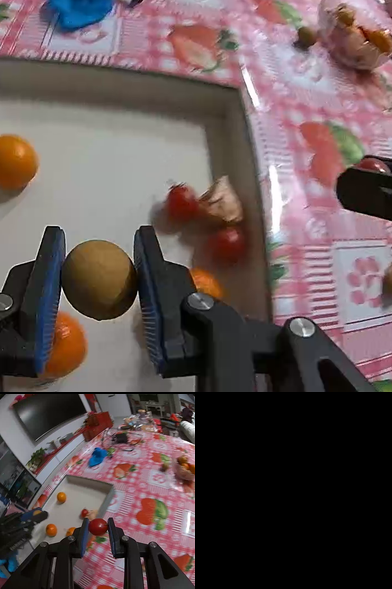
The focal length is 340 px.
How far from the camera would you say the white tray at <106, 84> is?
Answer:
24.5 centimeters.
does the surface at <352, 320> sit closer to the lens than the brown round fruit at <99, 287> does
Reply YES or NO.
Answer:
NO.
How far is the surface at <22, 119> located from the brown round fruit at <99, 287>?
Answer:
18.9 centimeters.
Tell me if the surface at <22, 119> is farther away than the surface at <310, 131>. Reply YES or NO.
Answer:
NO.
